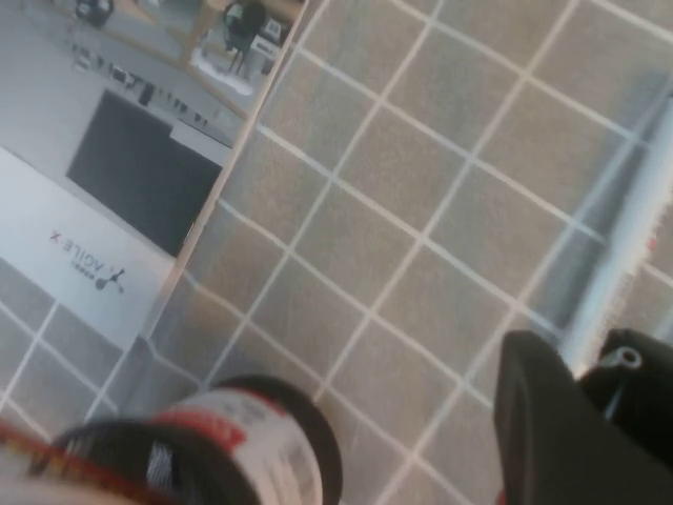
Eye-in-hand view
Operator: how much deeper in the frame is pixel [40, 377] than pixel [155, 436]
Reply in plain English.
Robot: 13.5 cm, approximately.
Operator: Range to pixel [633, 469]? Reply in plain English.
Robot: Pixel [633, 469] sits about 6.7 cm away.
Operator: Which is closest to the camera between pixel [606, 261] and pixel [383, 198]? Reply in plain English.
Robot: That would be pixel [606, 261].
